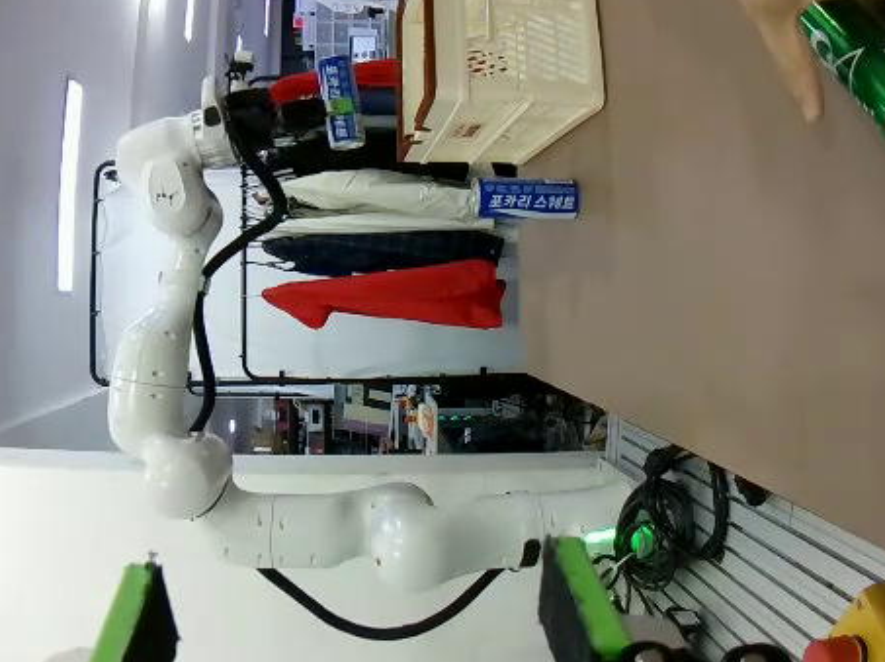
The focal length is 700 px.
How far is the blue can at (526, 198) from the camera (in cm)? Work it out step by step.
True size ≈ 12.7 cm
Endpoints: (479, 198), (579, 198)
Size in pixels = 579 - 479 = 100 px
Depth = focal length · true size / size in pixels = 700 · 12.7 / 100 = 88.9 cm
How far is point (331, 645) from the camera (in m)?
2.09
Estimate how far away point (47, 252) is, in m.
3.11
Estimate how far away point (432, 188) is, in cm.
199.7
